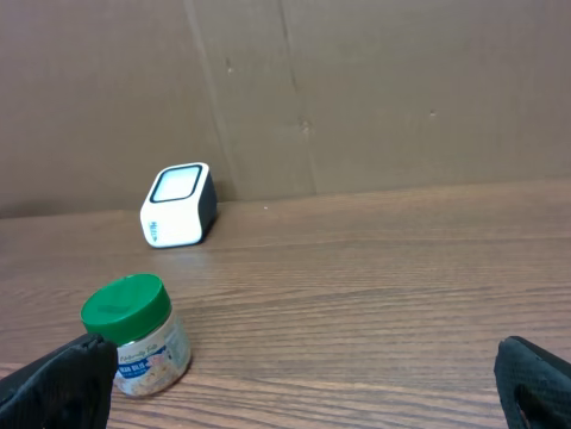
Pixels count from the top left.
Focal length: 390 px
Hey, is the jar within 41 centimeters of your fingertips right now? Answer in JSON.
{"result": true}
